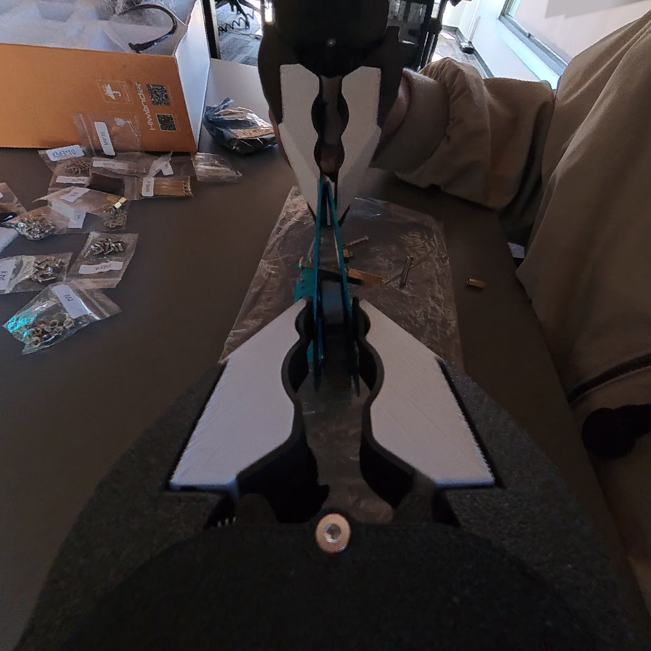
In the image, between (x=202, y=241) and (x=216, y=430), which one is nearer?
(x=216, y=430)

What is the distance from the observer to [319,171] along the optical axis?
7.46 inches

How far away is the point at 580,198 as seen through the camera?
251 mm

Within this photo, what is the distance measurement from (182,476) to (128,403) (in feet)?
0.520

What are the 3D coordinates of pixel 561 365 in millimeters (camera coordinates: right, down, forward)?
(195, 34, 250)

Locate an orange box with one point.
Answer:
(65,96)

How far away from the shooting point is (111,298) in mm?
240

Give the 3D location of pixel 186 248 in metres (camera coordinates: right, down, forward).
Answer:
(-0.119, -0.066, 0.280)

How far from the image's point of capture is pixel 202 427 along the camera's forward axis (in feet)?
0.245

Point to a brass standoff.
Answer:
[473, 282]

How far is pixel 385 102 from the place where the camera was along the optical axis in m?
0.195

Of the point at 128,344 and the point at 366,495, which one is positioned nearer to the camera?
the point at 366,495

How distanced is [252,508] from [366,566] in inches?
0.89

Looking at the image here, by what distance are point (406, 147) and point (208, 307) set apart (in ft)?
0.842

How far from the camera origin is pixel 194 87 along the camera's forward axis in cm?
39.2

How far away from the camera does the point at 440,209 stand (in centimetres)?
36.1

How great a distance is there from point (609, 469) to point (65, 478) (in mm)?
320

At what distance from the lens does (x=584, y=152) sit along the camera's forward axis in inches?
9.86

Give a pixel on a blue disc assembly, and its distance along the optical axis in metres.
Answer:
(326, 279), 0.141 metres

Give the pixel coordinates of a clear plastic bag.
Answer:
[410,238]
